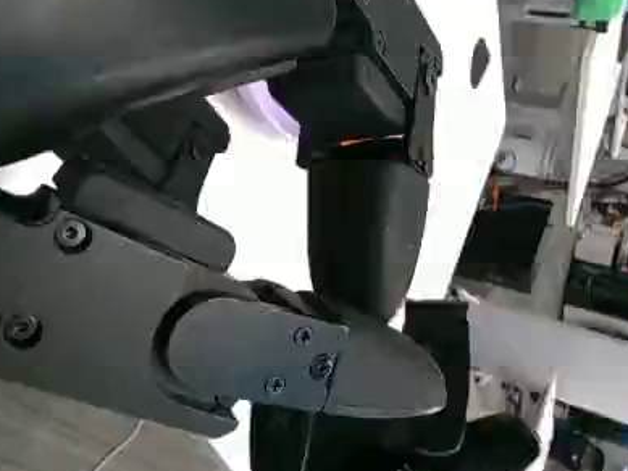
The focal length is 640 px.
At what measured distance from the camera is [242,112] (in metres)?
0.333

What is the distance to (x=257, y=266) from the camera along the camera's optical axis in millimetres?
383

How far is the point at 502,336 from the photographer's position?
112.33 inches

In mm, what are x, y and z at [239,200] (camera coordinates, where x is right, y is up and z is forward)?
(-40, 19, 352)

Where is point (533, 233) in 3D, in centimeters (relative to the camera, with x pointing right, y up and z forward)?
(89.7, 1.0, 256.1)

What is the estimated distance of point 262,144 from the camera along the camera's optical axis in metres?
0.359

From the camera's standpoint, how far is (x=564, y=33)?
1.090 metres

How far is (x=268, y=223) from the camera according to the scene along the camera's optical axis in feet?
1.264

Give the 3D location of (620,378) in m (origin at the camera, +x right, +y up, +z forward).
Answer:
(1.280, -0.600, 2.604)

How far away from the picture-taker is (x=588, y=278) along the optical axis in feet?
11.280

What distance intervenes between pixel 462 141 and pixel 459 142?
0.048 feet

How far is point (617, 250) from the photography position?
3438 millimetres

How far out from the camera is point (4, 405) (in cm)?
116.2
